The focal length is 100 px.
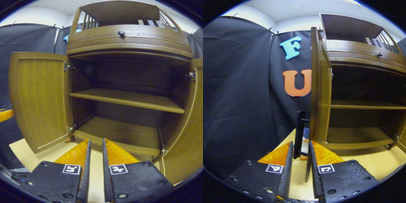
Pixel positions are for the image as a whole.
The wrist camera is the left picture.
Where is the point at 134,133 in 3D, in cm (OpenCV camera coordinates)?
(19.9, 21.7, 50.5)

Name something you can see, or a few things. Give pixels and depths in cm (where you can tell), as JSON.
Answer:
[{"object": "dark knob", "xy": [121, 33]}, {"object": "brown wooden shoe cabinet", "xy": [127, 43], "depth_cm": 24.2}]

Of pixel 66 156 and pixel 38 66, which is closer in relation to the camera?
pixel 66 156

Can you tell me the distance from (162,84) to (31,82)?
0.638m

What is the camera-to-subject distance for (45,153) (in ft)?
1.231

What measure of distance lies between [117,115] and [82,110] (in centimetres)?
26.7

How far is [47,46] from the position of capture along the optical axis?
2.518 feet

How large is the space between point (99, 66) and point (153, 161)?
0.738 m

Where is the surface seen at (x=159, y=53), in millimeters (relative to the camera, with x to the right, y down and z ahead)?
(186, -171, 216)

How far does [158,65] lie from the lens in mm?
432

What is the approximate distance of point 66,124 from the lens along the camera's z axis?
44.0 cm

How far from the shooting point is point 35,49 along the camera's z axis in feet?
2.328

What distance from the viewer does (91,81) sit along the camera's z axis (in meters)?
0.561

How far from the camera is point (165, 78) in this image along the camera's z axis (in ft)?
1.452

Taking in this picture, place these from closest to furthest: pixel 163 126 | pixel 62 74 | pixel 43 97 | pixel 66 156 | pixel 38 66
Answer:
1. pixel 66 156
2. pixel 38 66
3. pixel 43 97
4. pixel 62 74
5. pixel 163 126

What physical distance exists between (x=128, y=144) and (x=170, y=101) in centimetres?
31.3

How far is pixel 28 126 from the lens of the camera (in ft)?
0.848

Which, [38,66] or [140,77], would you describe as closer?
[38,66]
